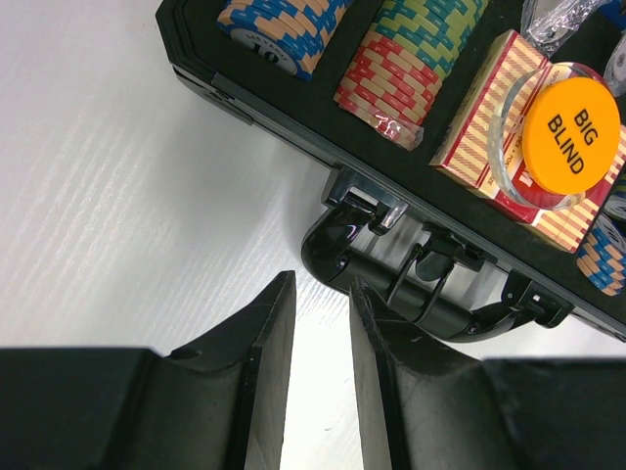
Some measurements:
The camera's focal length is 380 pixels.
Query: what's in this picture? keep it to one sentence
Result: a gripper is pointed at an open black case holding poker chips, a striped card box and a round button on top of it.
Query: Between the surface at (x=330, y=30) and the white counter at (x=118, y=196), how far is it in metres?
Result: 0.127 m
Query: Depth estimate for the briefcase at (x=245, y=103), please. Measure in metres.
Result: 0.148 m
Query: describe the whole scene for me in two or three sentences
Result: an open black case with a handle sits on a white surface, with rows of blue, red and green poker chips inside. a red and cream striped box is in the case too, with a clear disc and an orange big blind button on it. two dark gripper fingers reach in from the bottom of the view.
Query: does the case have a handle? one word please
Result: yes
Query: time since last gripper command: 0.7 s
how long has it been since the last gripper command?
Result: 0.7 s
